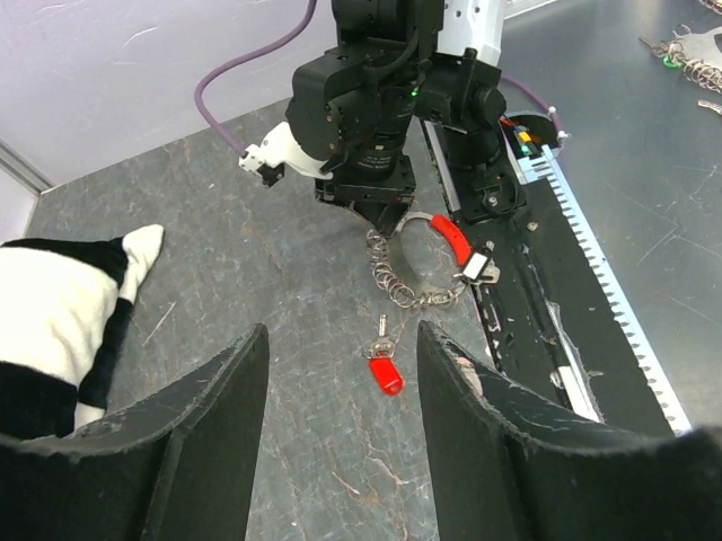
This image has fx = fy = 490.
Prompt: How far away from the viewer does point (671, 221) sit?
Response: Its depth is about 48.3 centimeters.

Prompt: I'd like the distance from the camera to point (341, 444).
Response: Somewhere near 46.7 centimeters.

Prompt: What's the depth of point (527, 396) in this frame?
Response: I'd say 9.2 centimeters.

Prompt: Which lies at the greater depth: point (216, 345) or point (584, 352)?
Response: My answer is point (216, 345).

Prompt: If I'm looking through this camera, how far away is point (144, 88)?
Response: Roughly 79.9 centimeters from the viewpoint.

